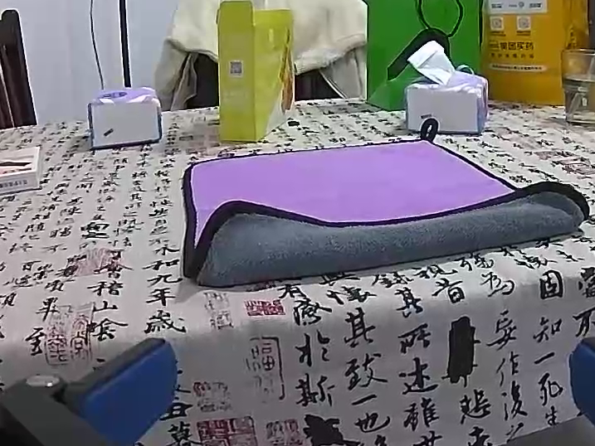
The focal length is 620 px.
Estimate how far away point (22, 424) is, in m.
0.07
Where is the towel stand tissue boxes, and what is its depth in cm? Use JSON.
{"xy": [446, 108], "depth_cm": 80.9}
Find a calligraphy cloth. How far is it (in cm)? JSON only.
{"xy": [462, 302], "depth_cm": 37.2}
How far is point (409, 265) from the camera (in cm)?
41.5
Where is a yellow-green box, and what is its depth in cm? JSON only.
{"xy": [255, 70], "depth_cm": 76.5}
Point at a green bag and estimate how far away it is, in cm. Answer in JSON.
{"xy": [421, 21], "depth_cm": 98.3}
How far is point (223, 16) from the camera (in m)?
0.75
